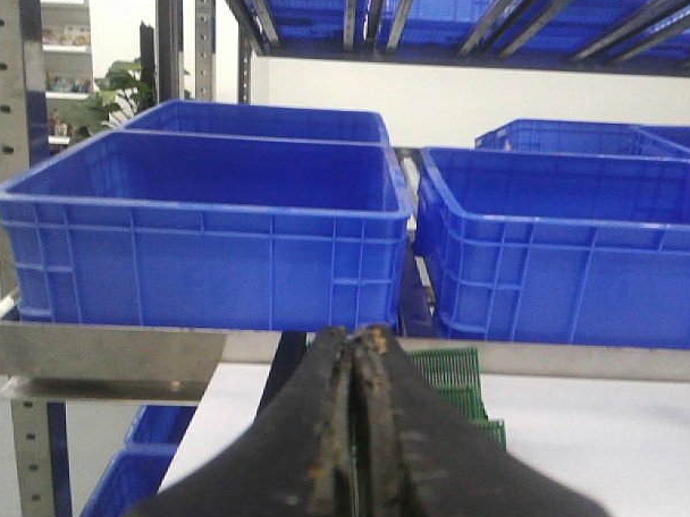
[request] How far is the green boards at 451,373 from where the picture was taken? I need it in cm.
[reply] Looking through the camera, the green boards at 451,373 is about 43.2cm away.
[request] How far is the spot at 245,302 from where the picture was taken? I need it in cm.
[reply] Looking through the camera, the spot at 245,302 is about 59.8cm away.
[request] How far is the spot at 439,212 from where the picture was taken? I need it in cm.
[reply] Looking through the camera, the spot at 439,212 is about 64.2cm away.
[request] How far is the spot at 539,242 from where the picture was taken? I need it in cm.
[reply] Looking through the camera, the spot at 539,242 is about 56.8cm away.
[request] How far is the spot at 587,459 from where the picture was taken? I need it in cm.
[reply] Looking through the camera, the spot at 587,459 is about 47.7cm away.
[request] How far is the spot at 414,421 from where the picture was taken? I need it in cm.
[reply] Looking through the camera, the spot at 414,421 is about 8.1cm away.
